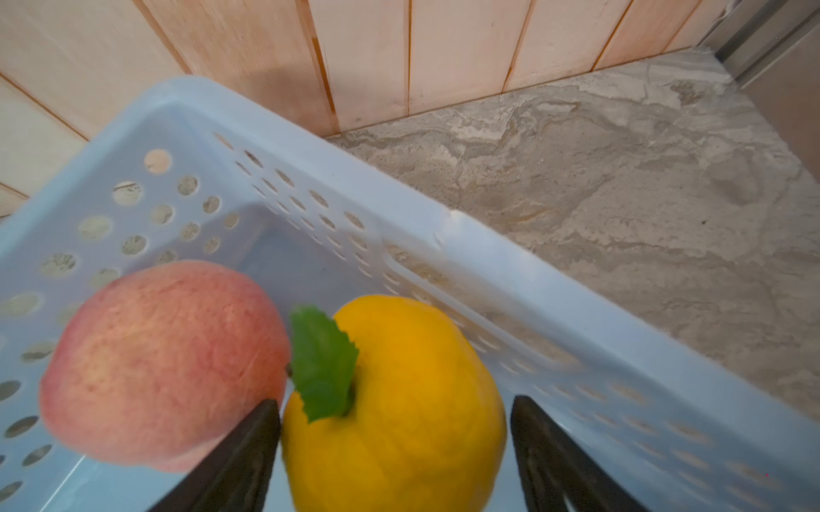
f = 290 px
**Which way should a virtual pan shift the view, left or right, so that the pink peach seen at (164,359) drifts toward the centre?
(1) right
(2) left**
2

**Would a small rightward step of the gripper, as seen by the wrist camera, shrink its side-to-side gap to the pink peach seen at (164,359)?
(1) yes
(2) no**
2

